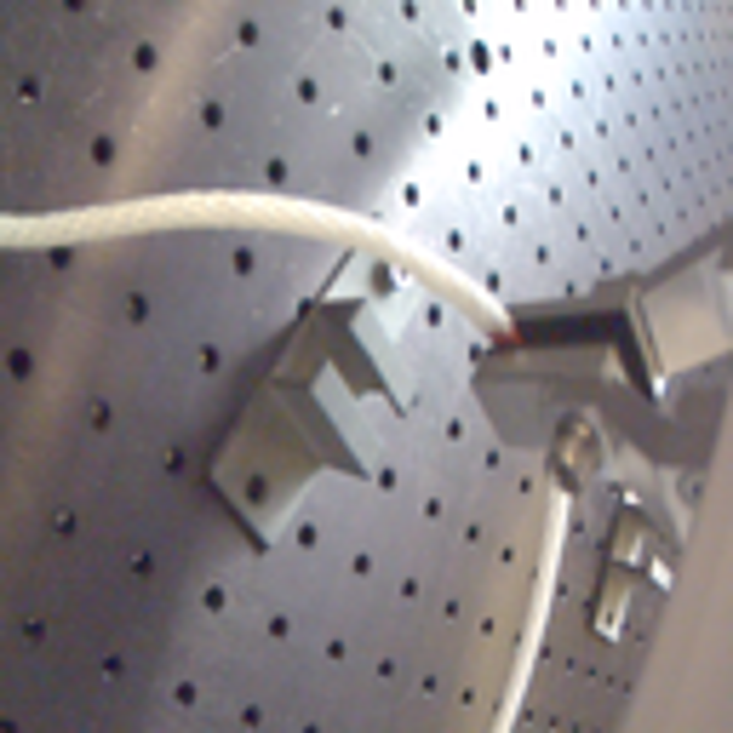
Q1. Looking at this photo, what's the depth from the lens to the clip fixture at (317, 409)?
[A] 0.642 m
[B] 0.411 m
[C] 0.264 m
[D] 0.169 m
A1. D

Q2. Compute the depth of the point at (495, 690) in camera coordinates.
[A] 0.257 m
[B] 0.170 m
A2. A

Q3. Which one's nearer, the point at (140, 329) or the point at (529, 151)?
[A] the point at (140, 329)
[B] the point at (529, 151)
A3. A

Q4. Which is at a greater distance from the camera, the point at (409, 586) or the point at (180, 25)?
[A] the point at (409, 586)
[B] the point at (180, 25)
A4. A

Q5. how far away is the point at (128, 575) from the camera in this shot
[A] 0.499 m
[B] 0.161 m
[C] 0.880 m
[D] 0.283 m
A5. B

